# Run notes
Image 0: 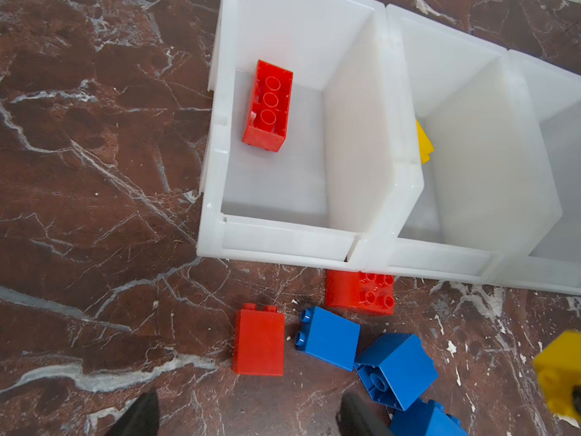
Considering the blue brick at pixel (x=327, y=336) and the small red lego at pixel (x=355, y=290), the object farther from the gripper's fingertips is the small red lego.
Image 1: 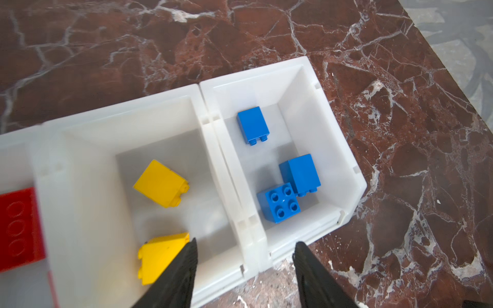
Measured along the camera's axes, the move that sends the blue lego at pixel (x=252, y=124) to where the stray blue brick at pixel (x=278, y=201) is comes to 25 mm to the right, 82 mm down and 42 mm back.
